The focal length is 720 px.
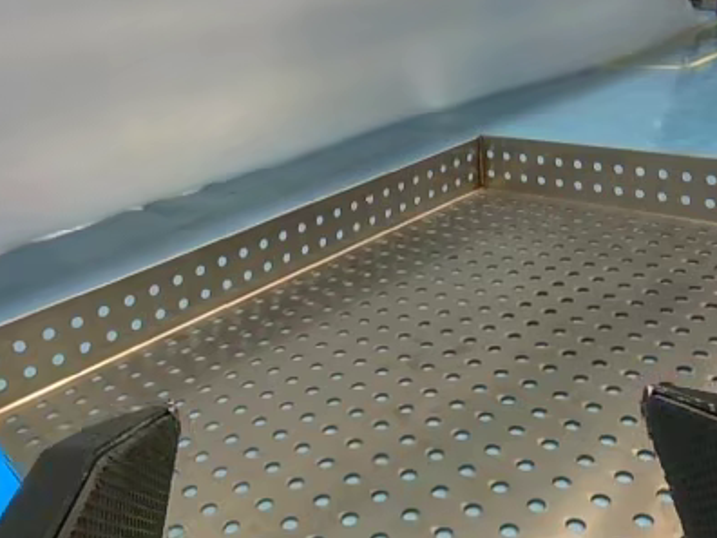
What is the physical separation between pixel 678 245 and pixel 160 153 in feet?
1.33

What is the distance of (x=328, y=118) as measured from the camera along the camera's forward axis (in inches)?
28.30

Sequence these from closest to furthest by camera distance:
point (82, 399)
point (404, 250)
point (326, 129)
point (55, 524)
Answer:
point (55, 524) → point (82, 399) → point (404, 250) → point (326, 129)

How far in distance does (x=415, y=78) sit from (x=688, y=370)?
1.757ft

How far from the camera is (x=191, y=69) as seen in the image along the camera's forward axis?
0.60 m

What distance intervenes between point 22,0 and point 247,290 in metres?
0.27

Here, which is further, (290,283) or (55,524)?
(290,283)

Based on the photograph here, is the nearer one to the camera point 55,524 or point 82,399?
point 55,524

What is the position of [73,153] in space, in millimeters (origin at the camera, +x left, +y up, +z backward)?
(221, 89, -552)

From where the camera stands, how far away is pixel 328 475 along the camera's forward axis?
11.51 inches

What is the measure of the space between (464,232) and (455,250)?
0.03 metres

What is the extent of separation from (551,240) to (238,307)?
215 mm

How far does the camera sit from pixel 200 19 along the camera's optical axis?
0.59 m

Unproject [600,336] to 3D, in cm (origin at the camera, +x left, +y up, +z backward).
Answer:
(-12.5, -3.5, -37.1)

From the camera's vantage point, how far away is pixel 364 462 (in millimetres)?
297

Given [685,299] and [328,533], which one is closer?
[328,533]

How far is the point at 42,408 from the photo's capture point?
1.189 feet

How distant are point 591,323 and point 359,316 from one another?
13.0 centimetres

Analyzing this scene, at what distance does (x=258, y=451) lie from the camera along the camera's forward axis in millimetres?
315

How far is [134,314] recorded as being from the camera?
0.41m

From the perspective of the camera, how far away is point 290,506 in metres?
0.28

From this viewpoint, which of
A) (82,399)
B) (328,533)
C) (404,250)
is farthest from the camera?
(404,250)

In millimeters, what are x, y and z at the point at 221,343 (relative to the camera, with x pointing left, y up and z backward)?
(79, -44, -409)
